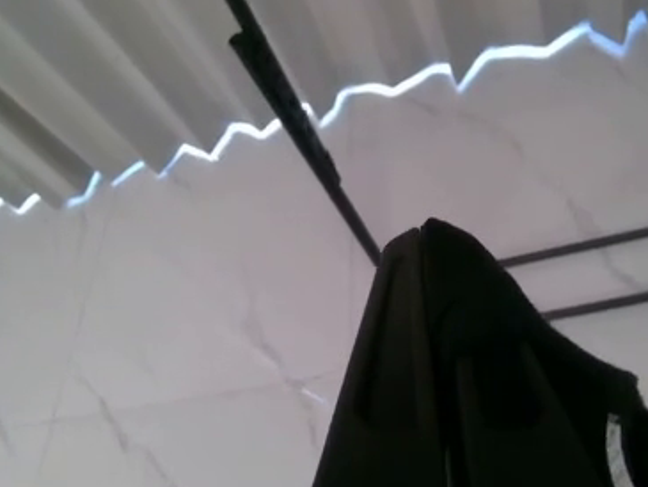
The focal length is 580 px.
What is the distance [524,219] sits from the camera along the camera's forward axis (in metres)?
1.257

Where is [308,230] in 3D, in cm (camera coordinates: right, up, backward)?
(-3.2, 3.2, -145.8)

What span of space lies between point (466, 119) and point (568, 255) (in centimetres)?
47.4

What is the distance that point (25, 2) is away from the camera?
131.2 centimetres

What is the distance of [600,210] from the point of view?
1.198 meters

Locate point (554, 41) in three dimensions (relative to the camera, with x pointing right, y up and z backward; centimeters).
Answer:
(59.9, 52.0, -145.4)

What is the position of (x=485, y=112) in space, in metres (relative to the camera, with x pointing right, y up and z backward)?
(0.417, 0.332, -1.452)

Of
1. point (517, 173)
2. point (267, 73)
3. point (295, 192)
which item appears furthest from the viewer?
point (295, 192)

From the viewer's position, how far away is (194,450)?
4.099 ft

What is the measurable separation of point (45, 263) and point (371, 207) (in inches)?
38.83

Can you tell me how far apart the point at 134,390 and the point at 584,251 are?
1065 mm

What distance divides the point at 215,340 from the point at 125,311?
304mm

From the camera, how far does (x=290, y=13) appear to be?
52.30 inches

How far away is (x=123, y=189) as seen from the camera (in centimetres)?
178.6

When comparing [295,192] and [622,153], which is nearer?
[622,153]

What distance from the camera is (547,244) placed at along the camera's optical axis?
3.941ft

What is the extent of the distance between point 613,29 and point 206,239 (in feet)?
3.741

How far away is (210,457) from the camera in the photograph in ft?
4.028

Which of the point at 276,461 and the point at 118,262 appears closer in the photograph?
the point at 276,461

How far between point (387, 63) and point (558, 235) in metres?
0.631

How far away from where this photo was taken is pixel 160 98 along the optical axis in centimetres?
152.7

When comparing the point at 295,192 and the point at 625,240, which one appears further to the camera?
the point at 295,192

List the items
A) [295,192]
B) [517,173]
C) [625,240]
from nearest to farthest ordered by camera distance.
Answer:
1. [625,240]
2. [517,173]
3. [295,192]
